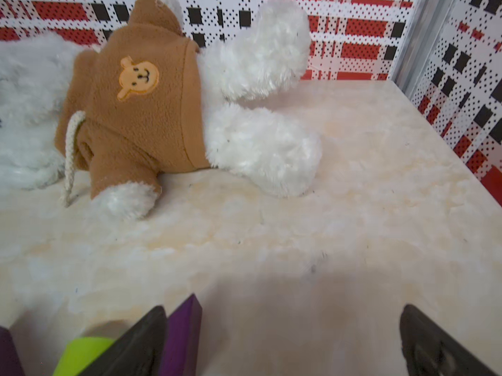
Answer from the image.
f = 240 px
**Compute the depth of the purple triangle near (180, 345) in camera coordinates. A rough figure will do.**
13 cm

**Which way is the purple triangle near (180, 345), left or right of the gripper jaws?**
left

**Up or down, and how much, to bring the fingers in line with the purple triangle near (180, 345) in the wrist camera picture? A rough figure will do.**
down 4 cm

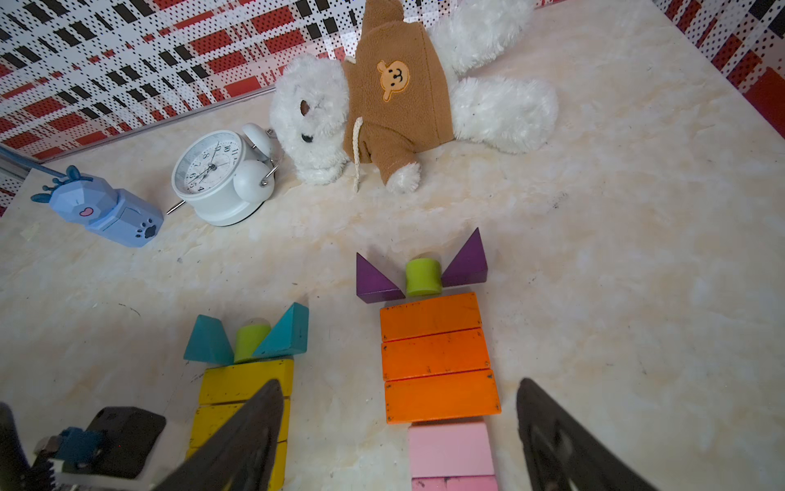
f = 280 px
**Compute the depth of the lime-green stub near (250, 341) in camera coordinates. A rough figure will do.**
28 cm

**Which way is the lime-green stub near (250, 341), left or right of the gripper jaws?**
left

